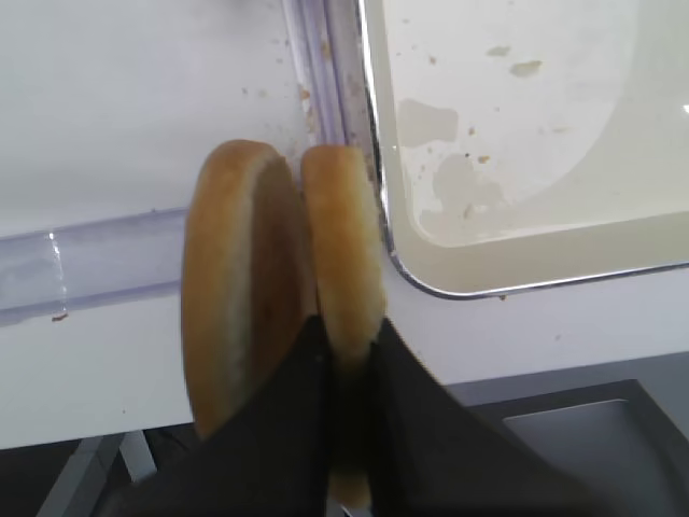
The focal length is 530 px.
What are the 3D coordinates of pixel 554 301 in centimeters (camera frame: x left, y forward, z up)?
(-9.0, 22.8, -2.9)

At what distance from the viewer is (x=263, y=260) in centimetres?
13.0

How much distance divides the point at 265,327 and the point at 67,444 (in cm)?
18.4

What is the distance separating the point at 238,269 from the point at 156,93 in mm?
100

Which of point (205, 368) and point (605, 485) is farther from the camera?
point (605, 485)

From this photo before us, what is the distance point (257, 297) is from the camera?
0.406ft

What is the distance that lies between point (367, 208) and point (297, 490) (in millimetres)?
63

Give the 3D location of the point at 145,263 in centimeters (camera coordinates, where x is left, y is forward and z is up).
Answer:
(8.0, 21.2, -1.2)

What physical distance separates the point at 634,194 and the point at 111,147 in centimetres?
19.9

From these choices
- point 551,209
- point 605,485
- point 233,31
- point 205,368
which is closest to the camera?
point 205,368

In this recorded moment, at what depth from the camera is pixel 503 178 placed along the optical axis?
0.20 meters

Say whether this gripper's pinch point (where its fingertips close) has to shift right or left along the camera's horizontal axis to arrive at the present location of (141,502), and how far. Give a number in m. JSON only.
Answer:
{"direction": "left", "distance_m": 0.022}

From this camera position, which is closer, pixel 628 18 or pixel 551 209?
pixel 628 18

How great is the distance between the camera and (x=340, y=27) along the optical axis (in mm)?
180

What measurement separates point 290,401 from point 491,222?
0.485ft

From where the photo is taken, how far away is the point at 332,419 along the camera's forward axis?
0.10 meters

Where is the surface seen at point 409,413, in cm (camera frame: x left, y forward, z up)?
(-0.9, 7.7, -2.6)

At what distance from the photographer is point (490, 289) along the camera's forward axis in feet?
0.64

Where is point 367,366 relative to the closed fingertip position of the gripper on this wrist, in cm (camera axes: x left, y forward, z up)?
(-0.3, -2.1, 0.3)

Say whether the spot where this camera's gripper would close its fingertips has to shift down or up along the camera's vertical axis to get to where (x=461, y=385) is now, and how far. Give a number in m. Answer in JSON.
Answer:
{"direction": "down", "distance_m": 0.042}

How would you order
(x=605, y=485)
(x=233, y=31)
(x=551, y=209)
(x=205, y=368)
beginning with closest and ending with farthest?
(x=205, y=368)
(x=233, y=31)
(x=551, y=209)
(x=605, y=485)

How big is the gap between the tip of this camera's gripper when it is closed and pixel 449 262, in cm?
9.6

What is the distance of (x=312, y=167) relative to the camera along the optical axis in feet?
0.38

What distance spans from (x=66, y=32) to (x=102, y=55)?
0.01 meters

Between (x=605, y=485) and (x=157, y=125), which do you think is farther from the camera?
(x=605, y=485)

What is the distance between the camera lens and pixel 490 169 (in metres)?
0.20

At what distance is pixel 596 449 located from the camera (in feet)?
1.46
